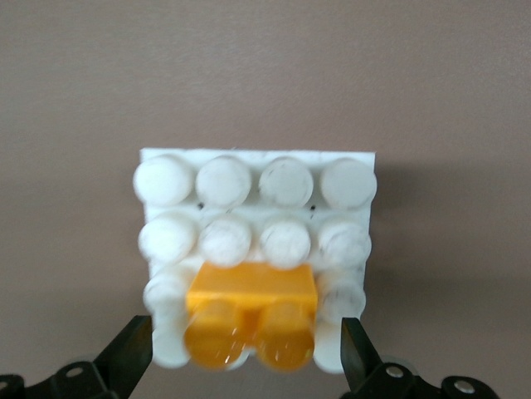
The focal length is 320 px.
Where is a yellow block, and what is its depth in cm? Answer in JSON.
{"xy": [251, 320], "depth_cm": 14.9}
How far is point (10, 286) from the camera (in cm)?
20.7
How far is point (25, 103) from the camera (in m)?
0.179
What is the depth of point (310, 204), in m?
0.173
